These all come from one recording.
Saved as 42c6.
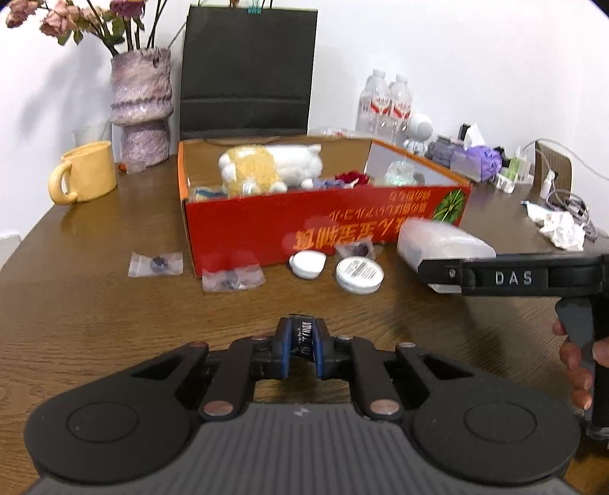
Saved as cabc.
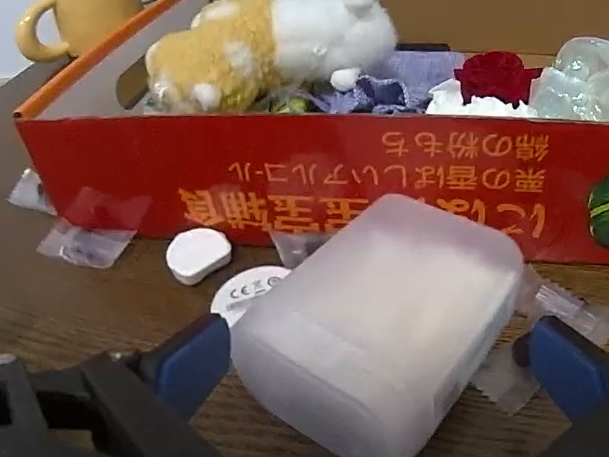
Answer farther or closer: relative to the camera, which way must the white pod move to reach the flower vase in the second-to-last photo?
farther
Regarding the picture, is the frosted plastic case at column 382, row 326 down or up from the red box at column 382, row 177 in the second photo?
down
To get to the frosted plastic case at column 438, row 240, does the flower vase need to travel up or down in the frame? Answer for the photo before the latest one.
down
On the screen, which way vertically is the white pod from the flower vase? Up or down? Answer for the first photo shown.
down
